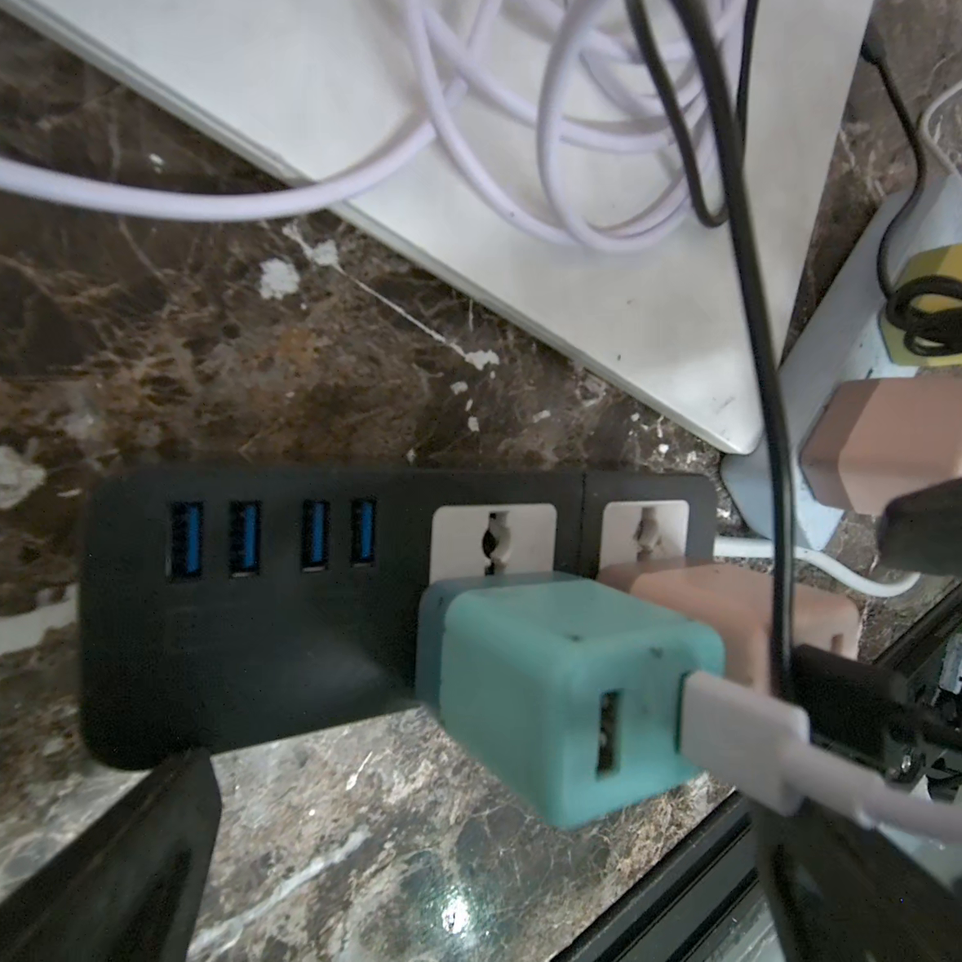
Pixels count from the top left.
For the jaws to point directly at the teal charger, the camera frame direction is up.
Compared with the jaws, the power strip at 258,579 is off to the left.
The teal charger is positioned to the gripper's right.
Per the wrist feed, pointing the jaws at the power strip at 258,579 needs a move up.
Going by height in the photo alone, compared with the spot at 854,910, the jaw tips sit higher.
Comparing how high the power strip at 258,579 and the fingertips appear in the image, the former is higher.
